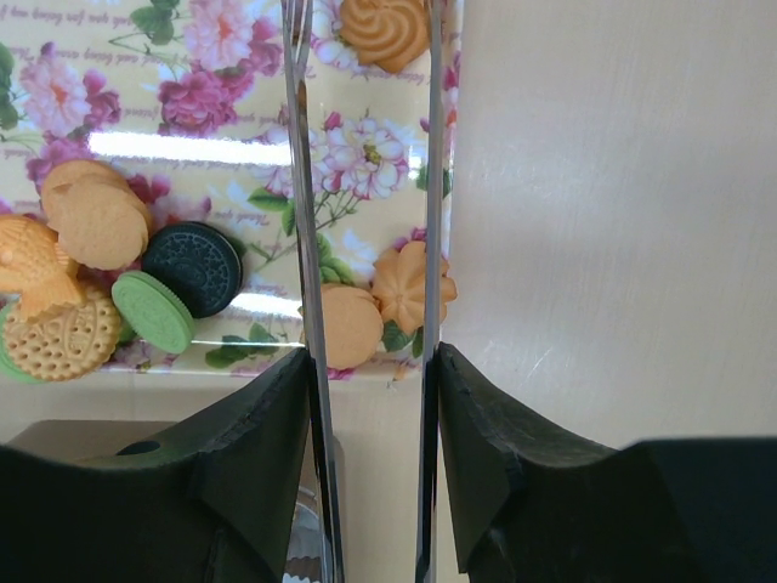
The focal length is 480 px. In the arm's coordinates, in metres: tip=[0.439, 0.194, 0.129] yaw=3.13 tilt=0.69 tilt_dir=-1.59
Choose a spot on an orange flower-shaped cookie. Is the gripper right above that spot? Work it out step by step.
Orange flower-shaped cookie: pixel (401, 276)
Going straight down, the gripper lands at: (378, 306)
Offset right in the picture ≈ 0.010 m
Offset up in the picture ≈ 0.014 m
Picture right, in the arm's axes = (cos(yaw), sin(yaw)) = (cos(3.13), sin(3.13)) = (-1.000, 0.012)
Picture up, in the arm's axes = (-sin(yaw), cos(yaw)) = (-0.012, -1.000)
Move = offset right * picture right + offset up * picture up = 0.010 * (-1.000, 0.012) + 0.014 * (-0.012, -1.000) = (-0.010, -0.014) m
Target = tip + move = (0.439, 0.194) + (-0.010, -0.014) = (0.429, 0.180) m
Distance to move = sqrt((-0.010)^2 + (-0.014)^2) = 0.017 m
Lined up (within 0.02 m)? 0.017 < 0.02, so yes
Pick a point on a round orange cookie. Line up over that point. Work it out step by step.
Round orange cookie: pixel (352, 316)
Going straight down, the gripper lands at: (378, 306)
Offset right in the picture ≈ -0.013 m
Offset up in the picture ≈ -0.005 m
Picture right, in the arm's axes = (cos(yaw), sin(yaw)) = (cos(3.13), sin(3.13)) = (-1.000, 0.012)
Picture up, in the arm's axes = (-sin(yaw), cos(yaw)) = (-0.012, -1.000)
Move = offset right * picture right + offset up * picture up = -0.013 * (-1.000, 0.012) + (-0.005) * (-0.012, -1.000) = (0.013, 0.005) m
Target = tip + move = (0.439, 0.194) + (0.013, 0.005) = (0.452, 0.199) m
Distance to move = sqrt(0.013^2 + 0.005^2) = 0.014 m
Already lined up (within 0.02 m)? 0.014 < 0.02, so yes
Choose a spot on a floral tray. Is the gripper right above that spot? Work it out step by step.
Floral tray: pixel (163, 90)
Going straight down, the gripper lands at: (378, 306)
Offset right in the picture ≈ -0.096 m
Offset up in the picture ≈ 0.098 m
Picture right, in the arm's axes = (cos(yaw), sin(yaw)) = (cos(3.13), sin(3.13)) = (-1.000, 0.012)
Picture up, in the arm's axes = (-sin(yaw), cos(yaw)) = (-0.012, -1.000)
Move = offset right * picture right + offset up * picture up = -0.096 * (-1.000, 0.012) + 0.098 * (-0.012, -1.000) = (0.095, -0.099) m
Target = tip + move = (0.439, 0.194) + (0.095, -0.099) = (0.534, 0.095) m
Distance to move = sqrt(0.095^2 + (-0.099)^2) = 0.137 m
Lined up (within 0.02 m)? 0.137 >= 0.02, so no
